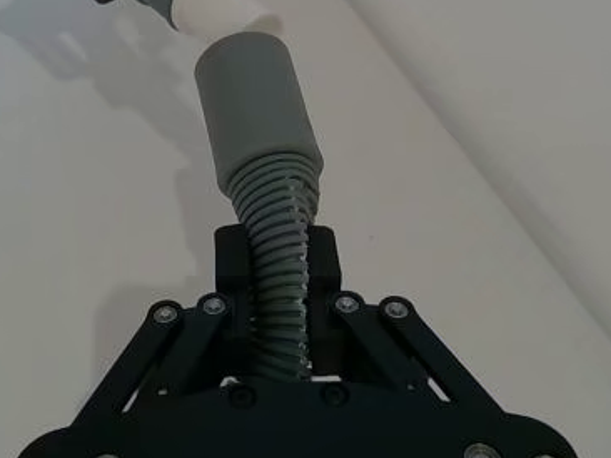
Which one is deeper in the image, the spot at pixel (536, 284) or the spot at pixel (313, 19)?
It's the spot at pixel (313, 19).

Where along the depth axis is the spot at pixel (249, 142), counting from the camera?
Estimated at 0.171 m.

Let me know the depth of the spot at pixel (396, 30).
0.479 m, roughly.

0.56 m: is the spot at pixel (126, 281) farther than that from the camera? Write 1 for yes and 0 for no.
0

Which of these is closer to the viewer: the spot at pixel (226, 162) or the spot at pixel (503, 328)?
The spot at pixel (226, 162) is nearer.

Give an estimate of the distance between the spot at pixel (226, 162) and the spot at pixel (503, 328).
Estimated: 0.224 m.

